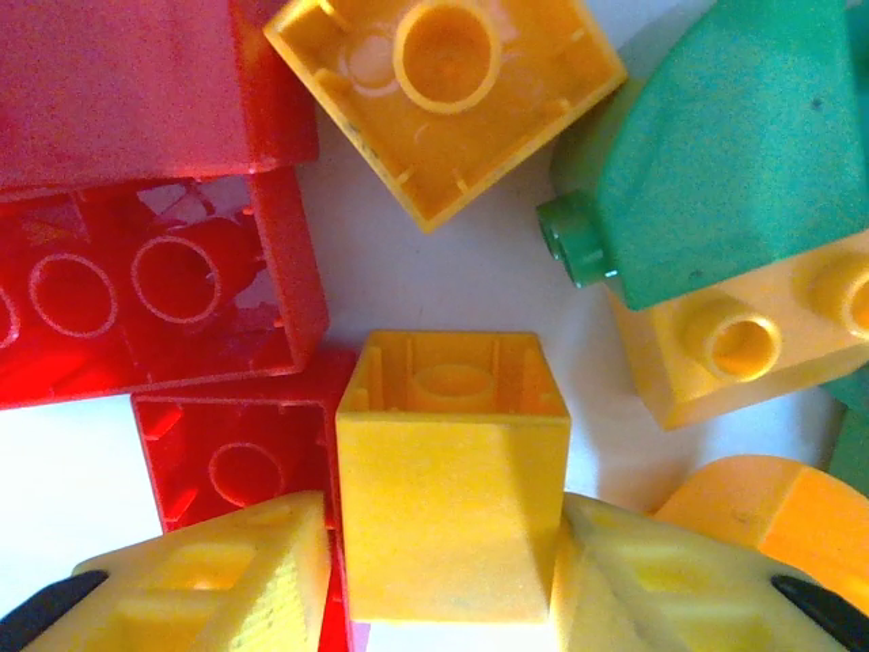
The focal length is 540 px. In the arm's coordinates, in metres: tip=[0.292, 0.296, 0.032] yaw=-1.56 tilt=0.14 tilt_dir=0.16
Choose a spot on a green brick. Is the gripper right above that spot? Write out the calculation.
Green brick: at (732, 150)
Going straight down, the gripper lands at: (439, 516)
Gap right in the image ≈ 0.032 m
Gap up in the image ≈ 0.062 m
Image right, in the arm's axes = (cos(yaw), sin(yaw)) = (cos(-1.56), sin(-1.56)) = (0.011, -1.000)
Image up, in the arm's axes = (-sin(yaw), cos(yaw)) = (1.000, 0.011)
Move = gap right × image right + gap up × image up = 0.032 × (0.011, -1.000) + 0.062 × (1.000, 0.011) = (0.062, -0.031) m
Goal = tip + move = (0.292, 0.296) + (0.062, -0.031) = (0.354, 0.265) m
Distance to move = √(0.062² + (-0.031)²) = 0.069 m
Lined up (within 0.02 m)? 0.069 ≥ 0.02, so no
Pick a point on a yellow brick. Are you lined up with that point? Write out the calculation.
Yellow brick: at (454, 462)
Going straight down, the gripper lands at: (439, 516)
Gap right in the image ≈ 0.002 m
Gap up in the image ≈ 0.021 m
Image right, in the arm's axes = (cos(yaw), sin(yaw)) = (cos(-1.56), sin(-1.56)) = (0.011, -1.000)
Image up, in the arm's axes = (-sin(yaw), cos(yaw)) = (1.000, 0.011)
Move = gap right × image right + gap up × image up = 0.002 × (0.011, -1.000) + 0.021 × (1.000, 0.011) = (0.021, -0.002) m
Goal = tip + move = (0.292, 0.296) + (0.021, -0.002) = (0.313, 0.294) m
Distance to move = √(0.021² + (-0.002)²) = 0.021 m
Lined up (within 0.02 m)? 0.021 ≥ 0.02, so no
